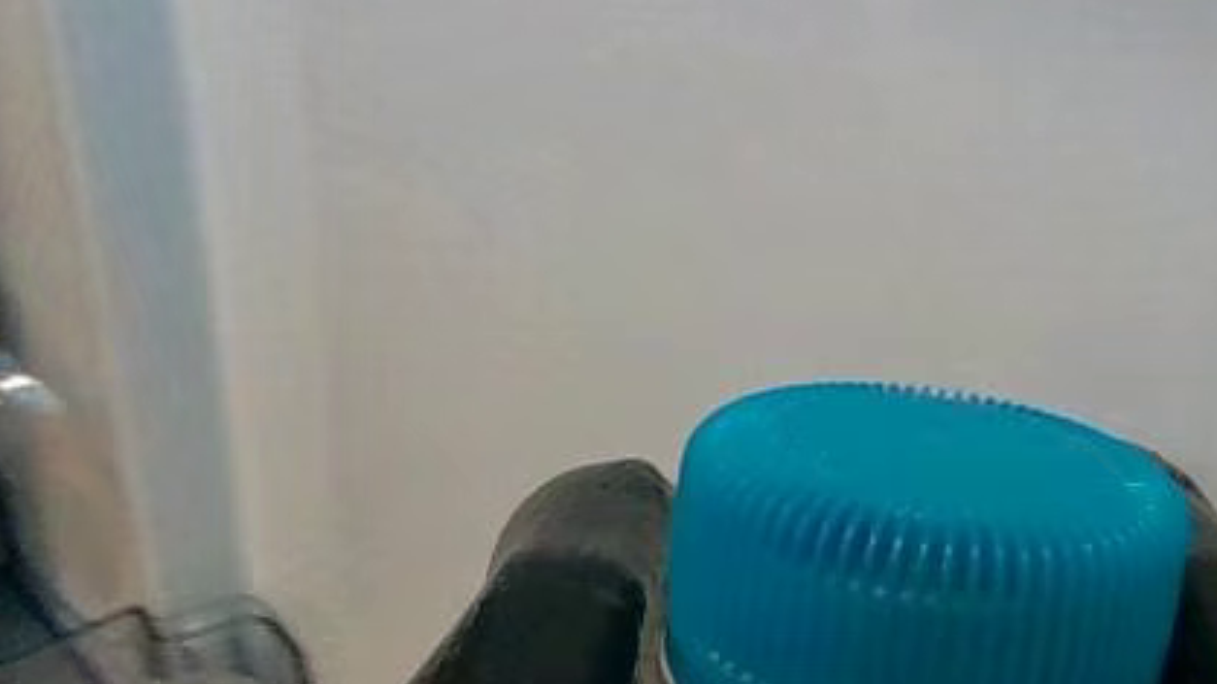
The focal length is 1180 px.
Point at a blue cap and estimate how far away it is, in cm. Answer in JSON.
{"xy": [927, 580], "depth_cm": 6.1}
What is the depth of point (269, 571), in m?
0.28
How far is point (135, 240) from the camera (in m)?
0.27
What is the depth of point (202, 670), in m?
0.27
